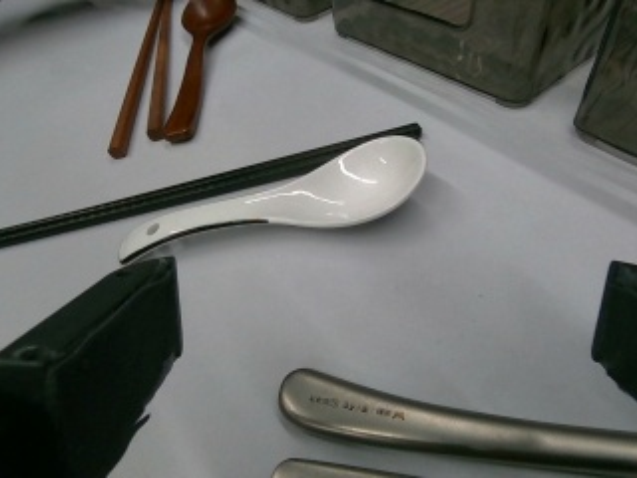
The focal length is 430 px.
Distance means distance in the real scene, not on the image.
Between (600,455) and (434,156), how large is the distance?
132 millimetres

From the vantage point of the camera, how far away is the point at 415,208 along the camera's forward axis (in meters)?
0.180

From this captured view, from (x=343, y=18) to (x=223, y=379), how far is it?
0.233 meters

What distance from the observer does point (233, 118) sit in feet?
0.806

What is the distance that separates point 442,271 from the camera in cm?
15.8

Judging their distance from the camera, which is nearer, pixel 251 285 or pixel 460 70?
pixel 251 285

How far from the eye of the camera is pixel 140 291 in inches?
2.83

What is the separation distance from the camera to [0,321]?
0.179 m

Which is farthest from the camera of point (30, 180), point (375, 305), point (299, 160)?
point (30, 180)

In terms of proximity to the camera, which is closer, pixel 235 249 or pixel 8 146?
pixel 235 249

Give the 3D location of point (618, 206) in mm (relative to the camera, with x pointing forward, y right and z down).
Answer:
(163, 118, -13)

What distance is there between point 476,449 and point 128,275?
9.9cm

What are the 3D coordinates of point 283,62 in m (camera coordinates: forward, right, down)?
(0.278, -0.022, -0.113)

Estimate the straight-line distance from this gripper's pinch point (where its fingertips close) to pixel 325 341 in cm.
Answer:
4.7

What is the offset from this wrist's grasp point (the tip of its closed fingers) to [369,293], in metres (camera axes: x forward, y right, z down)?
(0.046, 0.004, 0.011)

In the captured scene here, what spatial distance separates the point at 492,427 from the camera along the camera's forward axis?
4.62 inches

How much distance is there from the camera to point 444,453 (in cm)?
11.7

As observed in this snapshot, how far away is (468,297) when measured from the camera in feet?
0.490

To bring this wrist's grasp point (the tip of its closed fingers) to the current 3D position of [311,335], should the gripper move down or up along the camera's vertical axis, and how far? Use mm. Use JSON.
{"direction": "down", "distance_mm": 25}

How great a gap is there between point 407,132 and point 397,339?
107mm

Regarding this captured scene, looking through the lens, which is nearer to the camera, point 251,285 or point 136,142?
point 251,285

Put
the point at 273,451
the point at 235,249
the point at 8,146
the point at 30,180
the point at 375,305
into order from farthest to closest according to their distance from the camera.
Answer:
the point at 8,146, the point at 30,180, the point at 235,249, the point at 375,305, the point at 273,451

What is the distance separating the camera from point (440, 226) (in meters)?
0.172

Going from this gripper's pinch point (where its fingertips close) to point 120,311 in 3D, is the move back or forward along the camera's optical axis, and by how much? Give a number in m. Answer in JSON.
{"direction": "back", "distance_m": 0.045}

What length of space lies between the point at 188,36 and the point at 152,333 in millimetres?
309

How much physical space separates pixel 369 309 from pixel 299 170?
0.266 ft

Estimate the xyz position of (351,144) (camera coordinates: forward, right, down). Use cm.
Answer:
(20.8, 1.6, -4.6)
